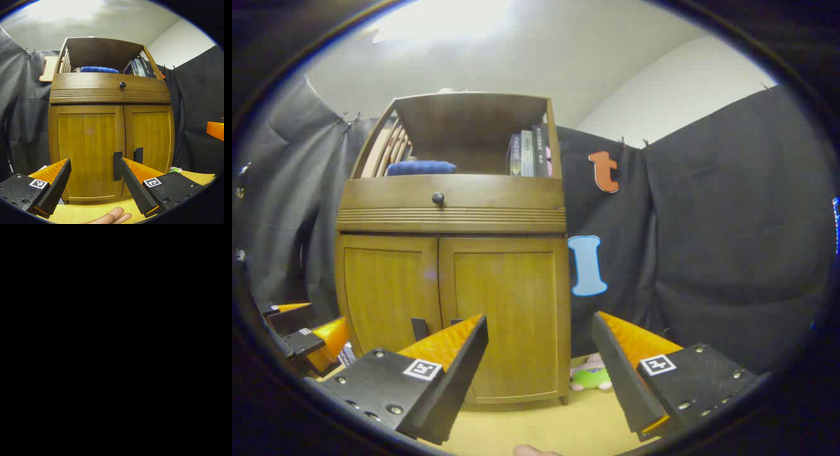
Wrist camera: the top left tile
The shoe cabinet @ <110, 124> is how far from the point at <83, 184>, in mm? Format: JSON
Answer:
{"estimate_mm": 281}
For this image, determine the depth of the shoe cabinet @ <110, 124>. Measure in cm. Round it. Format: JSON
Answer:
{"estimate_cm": 33}
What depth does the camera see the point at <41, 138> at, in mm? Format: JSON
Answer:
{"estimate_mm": 539}
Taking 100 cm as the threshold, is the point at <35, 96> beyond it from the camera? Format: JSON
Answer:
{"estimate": false}
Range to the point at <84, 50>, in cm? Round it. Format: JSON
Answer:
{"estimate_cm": 56}
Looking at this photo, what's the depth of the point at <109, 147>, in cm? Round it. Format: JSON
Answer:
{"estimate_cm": 32}
